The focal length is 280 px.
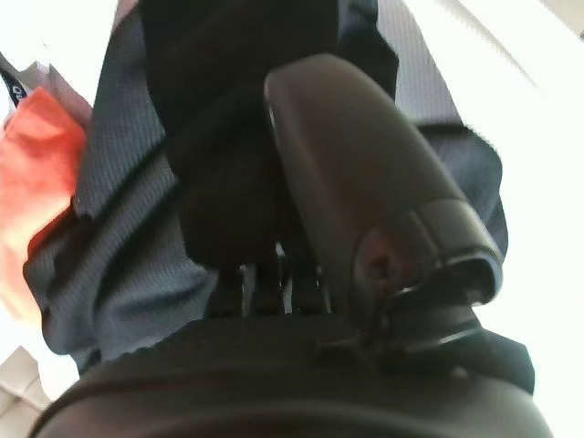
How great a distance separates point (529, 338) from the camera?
9.51 inches

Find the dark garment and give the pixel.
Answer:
(137, 209)

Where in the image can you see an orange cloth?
[42, 173]

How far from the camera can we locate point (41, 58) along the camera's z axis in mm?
211

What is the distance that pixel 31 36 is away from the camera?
0.677 ft

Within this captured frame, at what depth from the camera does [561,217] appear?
8.32 inches
